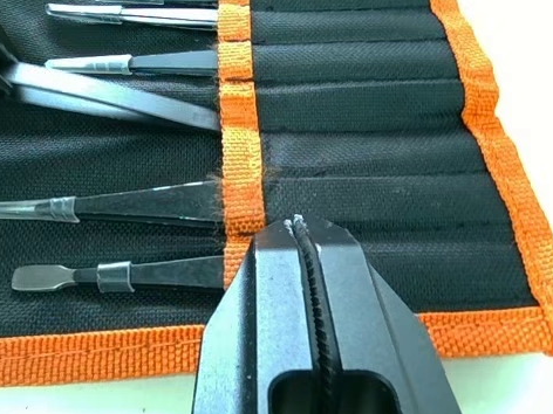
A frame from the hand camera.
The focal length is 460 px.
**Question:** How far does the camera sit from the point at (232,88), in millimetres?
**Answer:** 138

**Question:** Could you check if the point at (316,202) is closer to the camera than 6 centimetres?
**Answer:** no

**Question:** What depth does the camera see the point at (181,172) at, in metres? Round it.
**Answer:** 0.13

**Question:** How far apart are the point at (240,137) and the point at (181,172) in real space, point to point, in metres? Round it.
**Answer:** 0.02

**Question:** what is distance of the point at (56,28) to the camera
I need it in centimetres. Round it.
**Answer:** 15

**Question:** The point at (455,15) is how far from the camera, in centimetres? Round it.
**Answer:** 16

